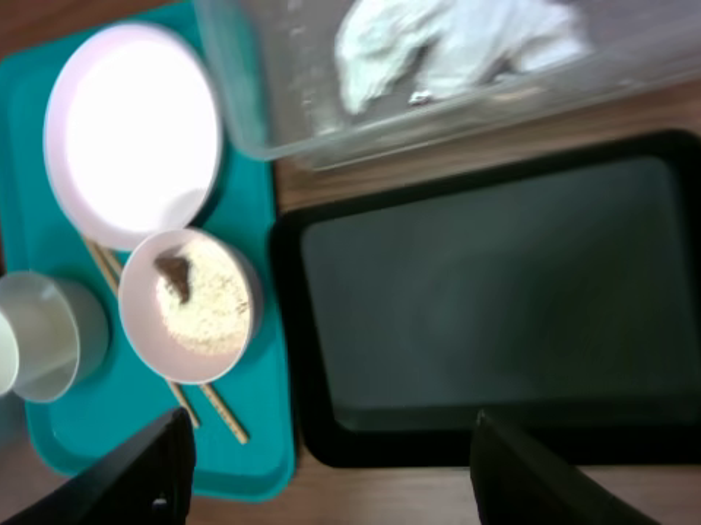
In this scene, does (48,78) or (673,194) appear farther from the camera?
(48,78)

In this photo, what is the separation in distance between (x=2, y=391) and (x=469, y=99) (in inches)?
16.00

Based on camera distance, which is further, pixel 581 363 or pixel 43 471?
pixel 43 471

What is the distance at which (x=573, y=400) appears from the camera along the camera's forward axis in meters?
0.319

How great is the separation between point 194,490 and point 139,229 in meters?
0.236

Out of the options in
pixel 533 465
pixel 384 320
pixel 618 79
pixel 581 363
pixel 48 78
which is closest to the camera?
pixel 533 465

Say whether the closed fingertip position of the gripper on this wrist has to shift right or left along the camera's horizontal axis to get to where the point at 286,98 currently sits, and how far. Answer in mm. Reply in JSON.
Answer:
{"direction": "left", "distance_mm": 44}

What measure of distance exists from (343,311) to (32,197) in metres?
0.341

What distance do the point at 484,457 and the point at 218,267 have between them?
0.297m

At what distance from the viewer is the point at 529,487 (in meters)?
0.069

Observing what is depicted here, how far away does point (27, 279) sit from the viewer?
402 mm

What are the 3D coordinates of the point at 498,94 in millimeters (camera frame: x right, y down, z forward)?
(68, -78, 221)

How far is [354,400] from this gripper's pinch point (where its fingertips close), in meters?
0.283

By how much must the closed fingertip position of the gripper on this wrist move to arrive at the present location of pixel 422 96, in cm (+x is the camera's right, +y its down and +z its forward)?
(4.7, -13.3, 18.9)

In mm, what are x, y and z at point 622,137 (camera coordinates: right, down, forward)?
(167, -77, 297)

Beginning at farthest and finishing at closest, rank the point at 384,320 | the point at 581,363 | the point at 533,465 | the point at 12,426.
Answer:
the point at 12,426 → the point at 384,320 → the point at 581,363 → the point at 533,465

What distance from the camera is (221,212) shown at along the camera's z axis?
38.8cm

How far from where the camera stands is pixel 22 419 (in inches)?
18.79

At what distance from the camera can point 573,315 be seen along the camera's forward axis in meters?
0.313

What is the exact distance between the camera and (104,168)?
0.415 metres

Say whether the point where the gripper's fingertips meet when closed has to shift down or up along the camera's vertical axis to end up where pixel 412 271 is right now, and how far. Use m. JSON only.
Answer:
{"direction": "up", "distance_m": 0.028}

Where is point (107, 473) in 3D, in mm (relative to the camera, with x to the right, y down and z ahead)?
(-34, 29, 64)

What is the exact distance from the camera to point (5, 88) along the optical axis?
0.449m

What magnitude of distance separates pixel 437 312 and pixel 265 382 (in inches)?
6.13

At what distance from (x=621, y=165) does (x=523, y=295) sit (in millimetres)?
100

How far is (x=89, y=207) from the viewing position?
0.419 metres
